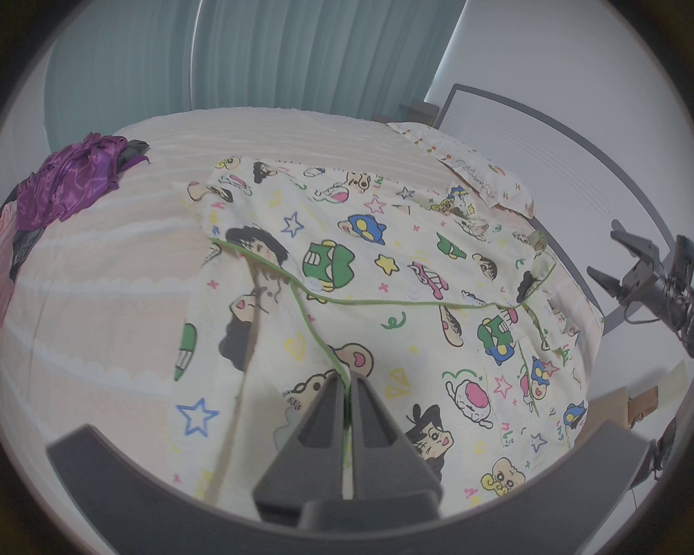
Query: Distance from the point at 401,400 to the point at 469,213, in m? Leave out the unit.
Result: 0.347
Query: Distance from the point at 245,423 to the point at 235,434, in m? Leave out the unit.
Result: 0.008
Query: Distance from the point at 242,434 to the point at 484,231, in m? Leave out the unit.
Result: 0.413
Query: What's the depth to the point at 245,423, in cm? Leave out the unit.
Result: 7.9
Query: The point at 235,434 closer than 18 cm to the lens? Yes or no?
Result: yes
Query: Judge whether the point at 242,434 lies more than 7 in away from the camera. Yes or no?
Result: no
